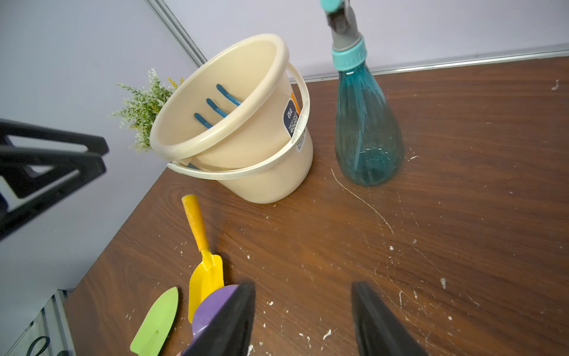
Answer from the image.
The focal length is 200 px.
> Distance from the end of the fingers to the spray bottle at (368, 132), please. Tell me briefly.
Around 20.1 cm to the spray bottle.
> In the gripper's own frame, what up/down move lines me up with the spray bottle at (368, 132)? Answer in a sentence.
Move the gripper 2.6 cm up.
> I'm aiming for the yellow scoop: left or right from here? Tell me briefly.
Left.
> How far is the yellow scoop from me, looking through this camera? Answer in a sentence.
Its depth is about 33.2 cm.
